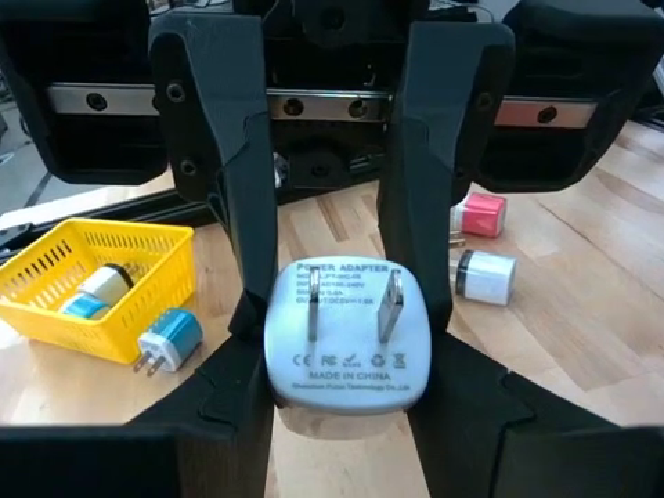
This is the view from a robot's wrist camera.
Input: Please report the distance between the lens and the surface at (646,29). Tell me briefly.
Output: Somewhere near 127 mm.
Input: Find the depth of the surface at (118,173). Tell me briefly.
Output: Looks like 150 mm.
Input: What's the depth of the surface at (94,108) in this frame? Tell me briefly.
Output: It's about 133 mm away.
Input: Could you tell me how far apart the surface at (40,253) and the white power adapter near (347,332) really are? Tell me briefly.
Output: It comes to 403 mm.
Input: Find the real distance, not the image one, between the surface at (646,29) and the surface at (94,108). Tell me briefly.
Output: Looks like 159 mm.
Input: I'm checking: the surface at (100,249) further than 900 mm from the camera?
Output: No
